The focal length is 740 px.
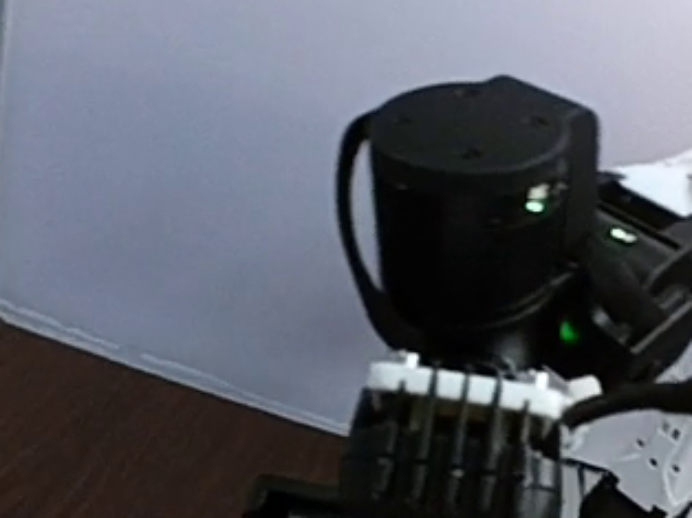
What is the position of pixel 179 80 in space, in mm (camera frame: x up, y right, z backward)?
(185, -171, -739)

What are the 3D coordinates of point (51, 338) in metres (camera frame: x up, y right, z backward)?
(-0.089, -0.344, -0.817)

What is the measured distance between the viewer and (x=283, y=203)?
2.486 ft

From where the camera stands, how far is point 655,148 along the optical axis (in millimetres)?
654

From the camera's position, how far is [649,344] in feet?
0.803

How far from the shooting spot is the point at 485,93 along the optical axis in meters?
0.219

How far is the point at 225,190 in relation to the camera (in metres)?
0.767

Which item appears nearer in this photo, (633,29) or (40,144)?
(633,29)

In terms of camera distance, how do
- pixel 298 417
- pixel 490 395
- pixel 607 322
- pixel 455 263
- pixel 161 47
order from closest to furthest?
pixel 490 395
pixel 455 263
pixel 607 322
pixel 161 47
pixel 298 417

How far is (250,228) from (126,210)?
0.148 metres

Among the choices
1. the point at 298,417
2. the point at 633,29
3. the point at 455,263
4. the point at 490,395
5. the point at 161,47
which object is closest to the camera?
the point at 490,395

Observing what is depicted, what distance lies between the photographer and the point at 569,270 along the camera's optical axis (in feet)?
0.775

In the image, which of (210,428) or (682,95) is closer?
(682,95)

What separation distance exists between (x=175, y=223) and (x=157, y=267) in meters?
0.059

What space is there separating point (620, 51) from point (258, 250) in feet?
1.361

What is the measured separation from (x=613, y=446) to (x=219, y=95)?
49.8cm

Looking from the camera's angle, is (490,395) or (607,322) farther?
(607,322)

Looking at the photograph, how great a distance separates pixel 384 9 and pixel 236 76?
0.531 ft

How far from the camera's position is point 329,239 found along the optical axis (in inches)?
29.89

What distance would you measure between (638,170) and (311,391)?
1.834 ft

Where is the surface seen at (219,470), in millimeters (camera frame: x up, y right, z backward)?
(-199, -121, -676)

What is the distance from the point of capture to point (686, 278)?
0.893 ft

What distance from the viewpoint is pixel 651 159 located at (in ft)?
2.158
